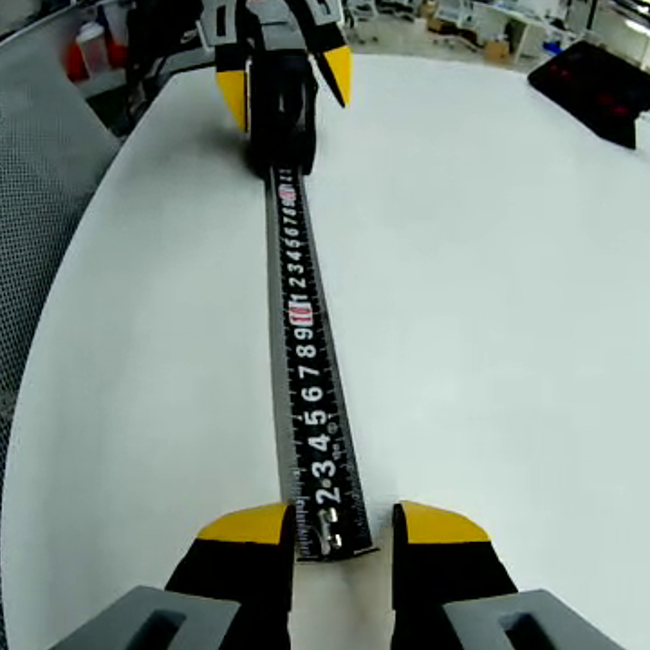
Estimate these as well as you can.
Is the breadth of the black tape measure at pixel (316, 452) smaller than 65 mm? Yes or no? yes
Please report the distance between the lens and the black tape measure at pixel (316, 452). That's 0.134 m.
